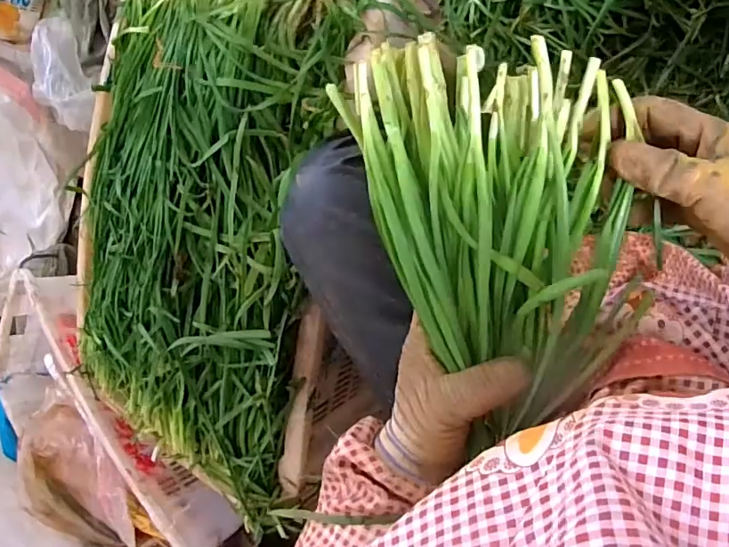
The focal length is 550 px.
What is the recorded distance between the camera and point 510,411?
12.61 inches

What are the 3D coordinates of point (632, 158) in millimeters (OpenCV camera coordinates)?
(137, -59, 252)

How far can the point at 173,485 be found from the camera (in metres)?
0.89

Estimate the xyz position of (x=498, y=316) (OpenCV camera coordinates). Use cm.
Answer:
(7.5, 2.5, 30.1)

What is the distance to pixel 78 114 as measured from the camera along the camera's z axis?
1.16 meters

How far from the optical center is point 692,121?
0.811ft

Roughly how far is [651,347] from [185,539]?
825mm

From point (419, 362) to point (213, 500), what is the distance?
690mm

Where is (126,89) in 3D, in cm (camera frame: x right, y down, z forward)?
(-32.5, -22.4, 64.1)

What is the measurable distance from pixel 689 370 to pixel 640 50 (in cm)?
55.2

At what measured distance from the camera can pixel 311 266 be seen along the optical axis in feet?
1.42

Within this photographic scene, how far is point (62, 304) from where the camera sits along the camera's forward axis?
98.4 centimetres

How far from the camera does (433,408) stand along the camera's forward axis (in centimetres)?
31.6

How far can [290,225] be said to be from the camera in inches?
17.40

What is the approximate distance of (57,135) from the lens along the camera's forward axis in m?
1.24
